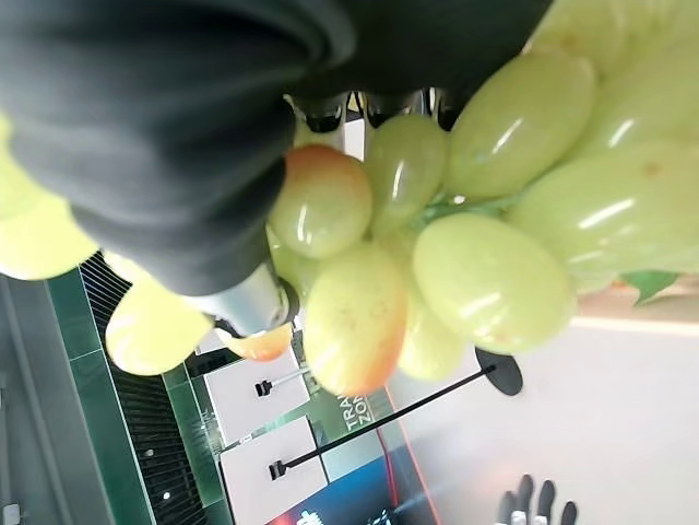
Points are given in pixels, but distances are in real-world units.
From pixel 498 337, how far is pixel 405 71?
2.35 inches

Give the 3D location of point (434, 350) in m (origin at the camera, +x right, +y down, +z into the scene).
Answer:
(0.029, 0.020, 0.099)

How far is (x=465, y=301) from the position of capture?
0.07 m

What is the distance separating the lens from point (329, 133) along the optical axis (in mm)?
95

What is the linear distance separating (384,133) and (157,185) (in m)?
0.06

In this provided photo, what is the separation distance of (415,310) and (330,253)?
0.03 metres

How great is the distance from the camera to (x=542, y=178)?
0.08 metres

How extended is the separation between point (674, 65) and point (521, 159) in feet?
0.11

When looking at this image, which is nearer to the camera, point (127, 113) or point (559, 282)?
point (127, 113)

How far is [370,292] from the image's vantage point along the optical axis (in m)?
0.09

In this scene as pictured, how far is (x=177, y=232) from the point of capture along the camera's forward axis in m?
0.06

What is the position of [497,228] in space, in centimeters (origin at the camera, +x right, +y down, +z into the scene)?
(3.6, -1.1, 7.6)

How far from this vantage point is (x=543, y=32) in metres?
0.09

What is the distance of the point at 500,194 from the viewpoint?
0.08 metres

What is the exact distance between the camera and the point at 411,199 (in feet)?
0.29

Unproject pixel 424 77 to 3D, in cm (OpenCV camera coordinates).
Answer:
(1.9, -4.3, 7.4)

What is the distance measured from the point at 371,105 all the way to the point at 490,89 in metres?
0.03

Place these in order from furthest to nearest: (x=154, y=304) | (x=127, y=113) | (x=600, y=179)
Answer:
1. (x=154, y=304)
2. (x=600, y=179)
3. (x=127, y=113)

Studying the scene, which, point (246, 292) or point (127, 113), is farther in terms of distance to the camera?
point (246, 292)

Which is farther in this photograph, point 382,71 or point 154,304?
point 154,304

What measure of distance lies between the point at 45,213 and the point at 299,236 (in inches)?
2.63

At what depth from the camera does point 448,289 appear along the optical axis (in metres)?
0.08

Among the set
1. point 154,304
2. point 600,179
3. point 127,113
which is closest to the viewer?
point 127,113
